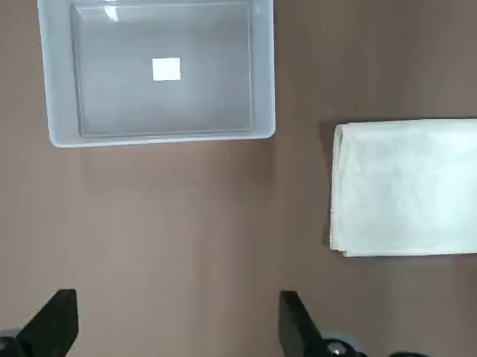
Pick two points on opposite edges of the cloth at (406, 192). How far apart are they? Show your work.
Real size ≈ 23.7 cm
Opposite edges: (406, 121), (406, 254)
Size in pixels = 254 − 121 = 133 px
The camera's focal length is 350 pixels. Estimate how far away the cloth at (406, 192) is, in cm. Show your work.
Distance from the camera = focal length × real size / size in pixels = 350 × 23.7 / 133 = 62.4 cm
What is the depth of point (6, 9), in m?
0.559
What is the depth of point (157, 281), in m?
0.621
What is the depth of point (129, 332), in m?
0.630
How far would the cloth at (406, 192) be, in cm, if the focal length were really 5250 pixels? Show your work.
Distance from the camera = focal length × real size / size in pixels = 5250 × 23.7 / 133 = 935.5 cm
